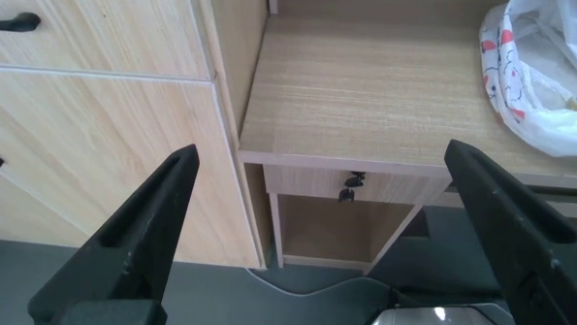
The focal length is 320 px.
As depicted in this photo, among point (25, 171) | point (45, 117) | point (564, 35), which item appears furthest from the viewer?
point (25, 171)

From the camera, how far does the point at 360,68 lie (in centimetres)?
53.0

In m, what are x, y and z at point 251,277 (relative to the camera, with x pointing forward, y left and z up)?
(1.043, 0.120, -0.378)

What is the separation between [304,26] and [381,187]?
0.325 metres

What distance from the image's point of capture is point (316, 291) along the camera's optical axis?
1.016m

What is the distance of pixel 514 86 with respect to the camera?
464 mm

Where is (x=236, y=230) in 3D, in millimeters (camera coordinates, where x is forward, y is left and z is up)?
(721, 118, -154)

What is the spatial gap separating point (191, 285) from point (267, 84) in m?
0.791

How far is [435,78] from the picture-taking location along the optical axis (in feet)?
1.708

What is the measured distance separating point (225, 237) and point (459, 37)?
2.114 ft

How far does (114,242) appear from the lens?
0.085m

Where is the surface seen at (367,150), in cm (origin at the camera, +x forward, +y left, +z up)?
(43.7, -10.7, 1.5)

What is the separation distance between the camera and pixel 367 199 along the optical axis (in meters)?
0.547

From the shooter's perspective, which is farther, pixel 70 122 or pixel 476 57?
pixel 476 57

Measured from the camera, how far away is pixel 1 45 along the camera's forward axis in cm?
33.3

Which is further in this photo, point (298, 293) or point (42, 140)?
point (298, 293)

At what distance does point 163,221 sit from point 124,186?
55.0 cm

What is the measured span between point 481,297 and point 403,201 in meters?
0.717

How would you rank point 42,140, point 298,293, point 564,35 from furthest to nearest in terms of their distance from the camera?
point 298,293
point 564,35
point 42,140

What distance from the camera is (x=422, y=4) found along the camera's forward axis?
0.647 m

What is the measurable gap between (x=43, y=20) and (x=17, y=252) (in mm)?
1164

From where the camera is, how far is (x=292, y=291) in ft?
3.338

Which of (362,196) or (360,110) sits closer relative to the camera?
(360,110)
